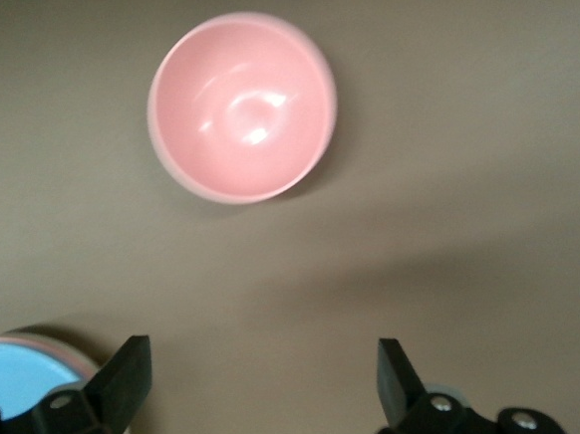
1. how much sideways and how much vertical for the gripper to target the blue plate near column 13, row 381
244 mm to the left and 121 mm down
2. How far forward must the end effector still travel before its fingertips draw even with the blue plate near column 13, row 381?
176 mm
